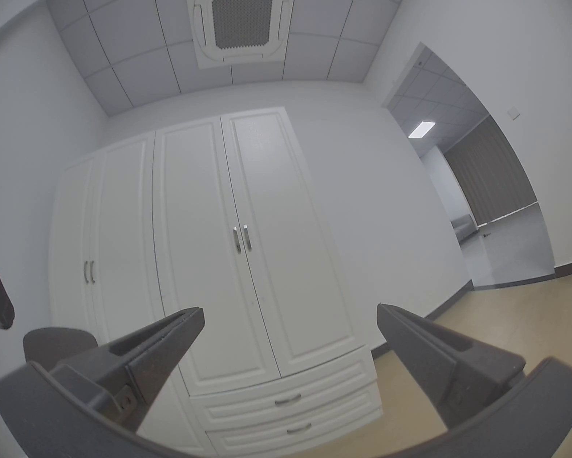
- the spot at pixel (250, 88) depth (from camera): 5.8 feet
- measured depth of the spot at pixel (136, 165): 2.6 feet
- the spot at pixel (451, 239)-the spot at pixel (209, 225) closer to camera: the spot at pixel (209, 225)
